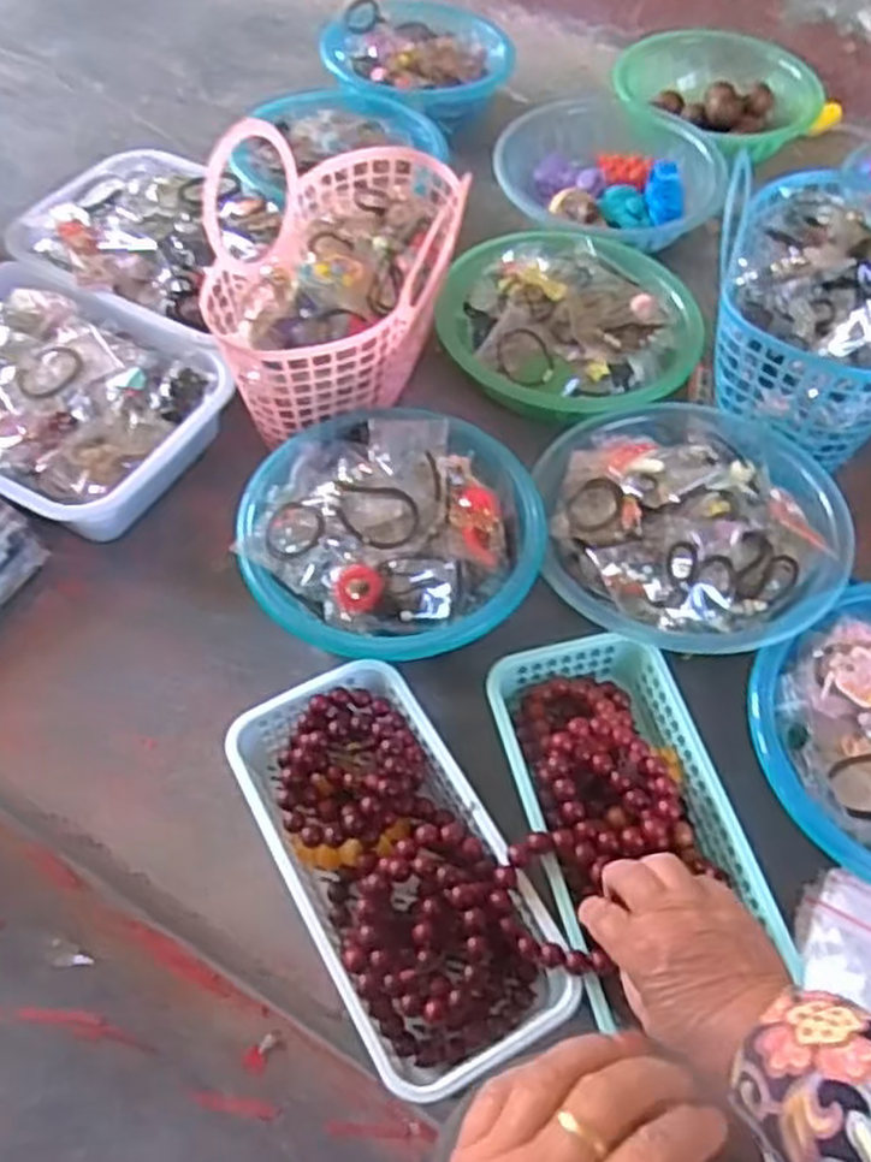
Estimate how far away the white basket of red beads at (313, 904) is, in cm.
59.9
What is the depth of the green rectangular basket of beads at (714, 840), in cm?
61.9
